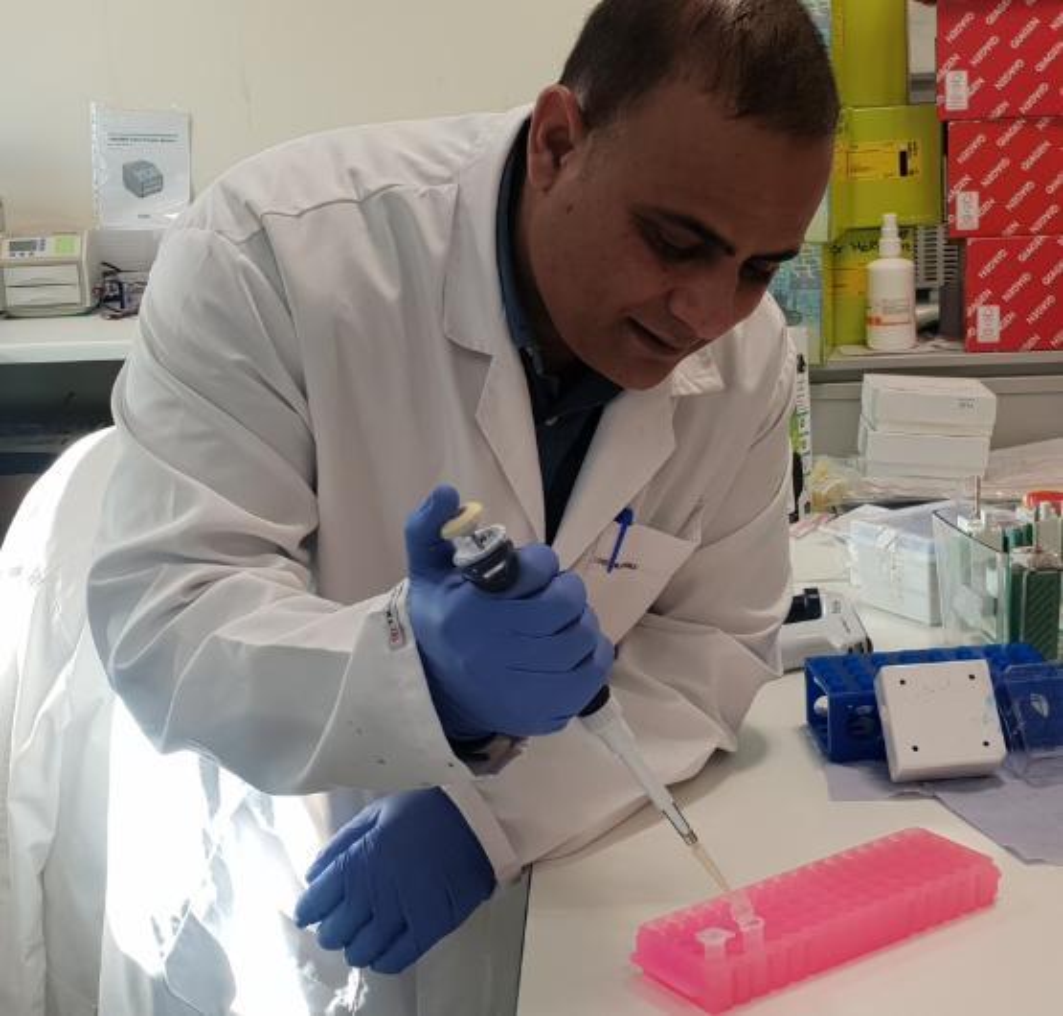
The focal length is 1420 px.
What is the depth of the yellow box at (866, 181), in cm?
228.5
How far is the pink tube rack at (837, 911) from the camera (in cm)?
92.9
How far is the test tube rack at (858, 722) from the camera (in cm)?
123.9
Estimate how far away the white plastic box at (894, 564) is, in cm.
162.6
